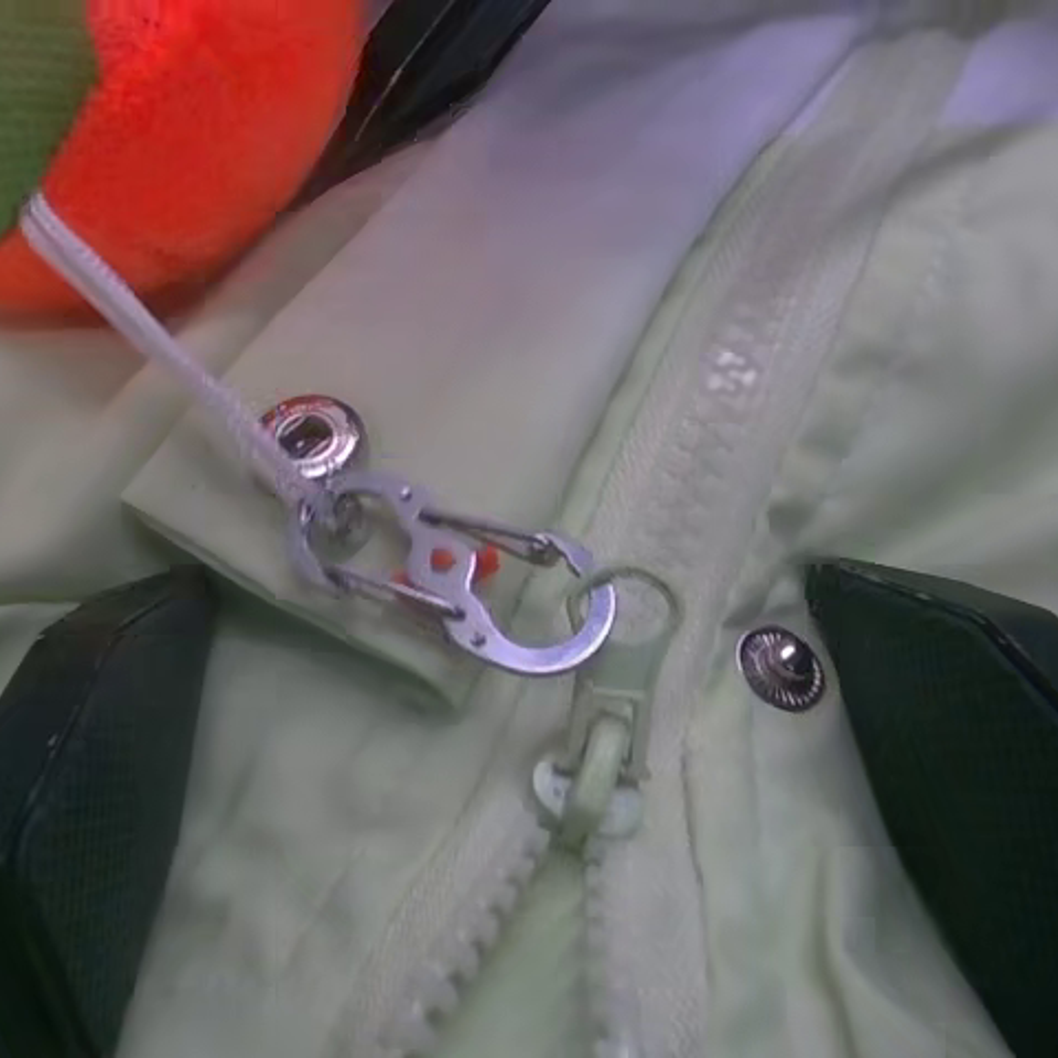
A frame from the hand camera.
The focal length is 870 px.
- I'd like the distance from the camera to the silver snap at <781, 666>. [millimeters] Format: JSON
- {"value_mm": 97}
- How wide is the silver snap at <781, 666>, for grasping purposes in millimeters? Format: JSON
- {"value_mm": 10}
